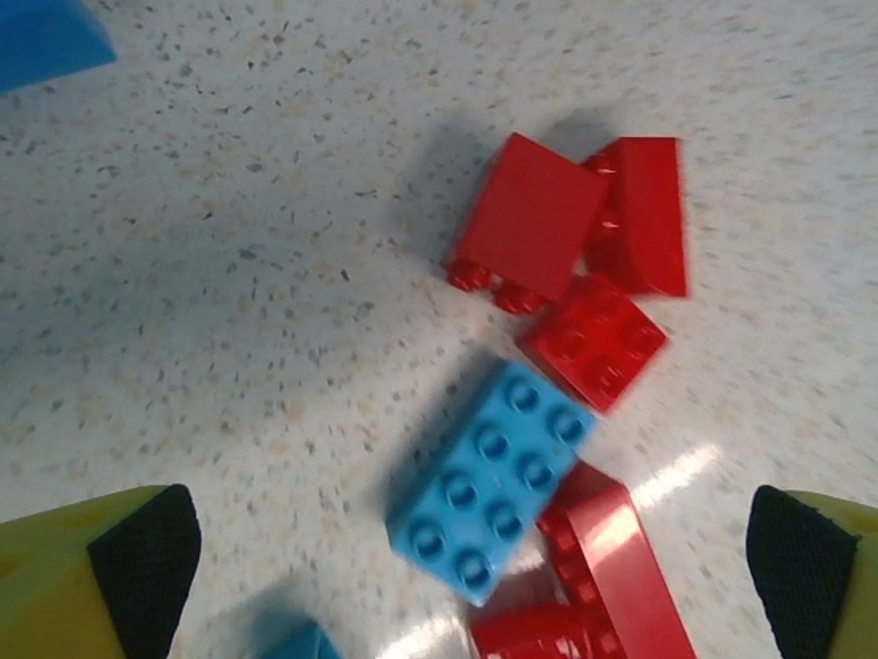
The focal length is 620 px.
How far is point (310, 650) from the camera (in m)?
0.177
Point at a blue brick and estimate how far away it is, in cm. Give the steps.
Position in the image: (487, 495)
Edge pixels: (426, 568), (550, 382)
Apparent size = sqrt((550 - 426)^2 + (568 - 382)^2) = 224 px
Real size: about 6.2 cm
Distance from the camera = focal length * real size / apparent size = 620 * 6.2 / 224 = 17.2 cm
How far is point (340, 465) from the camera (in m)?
0.188
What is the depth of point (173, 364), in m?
0.181
